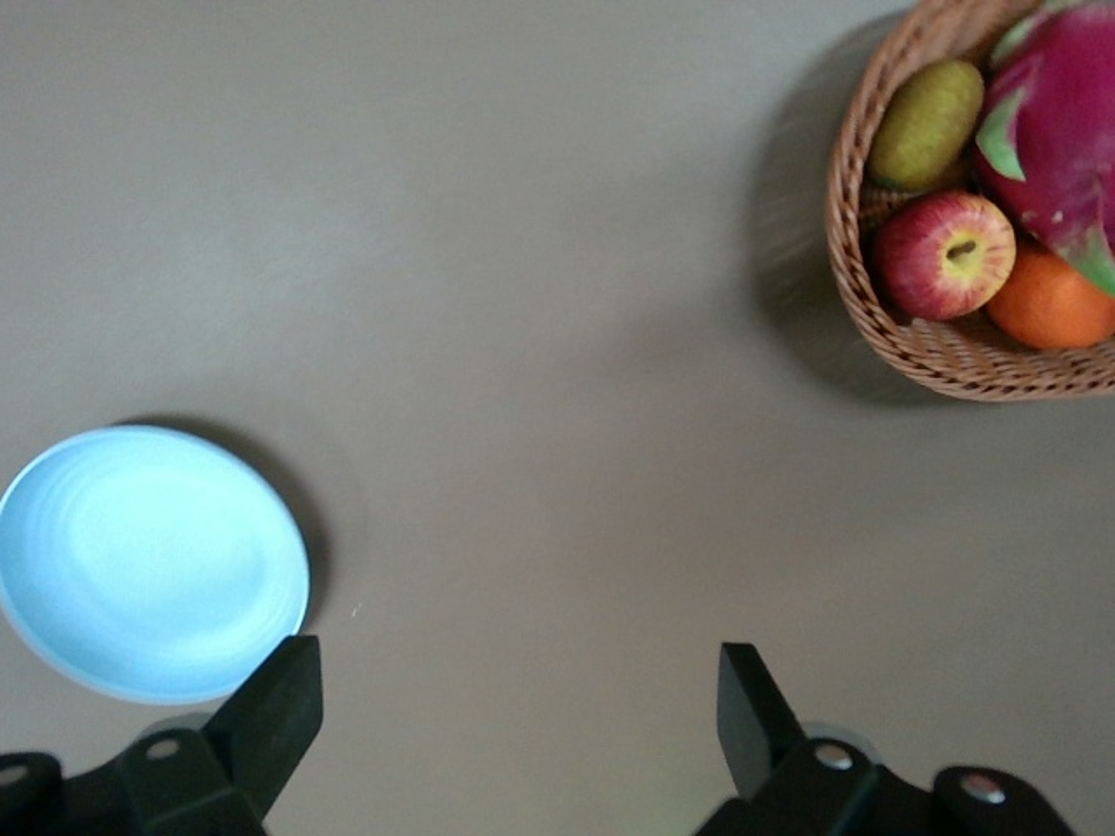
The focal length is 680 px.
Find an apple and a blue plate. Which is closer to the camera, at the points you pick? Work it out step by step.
Apple: pixel (943, 253), depth ≈ 36.7 cm
Blue plate: pixel (157, 566), depth ≈ 45.8 cm
Compare the depths: 36.7 < 45.8
Closer: apple
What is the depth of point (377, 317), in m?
0.427
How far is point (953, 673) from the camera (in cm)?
53.4
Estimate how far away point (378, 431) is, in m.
0.447
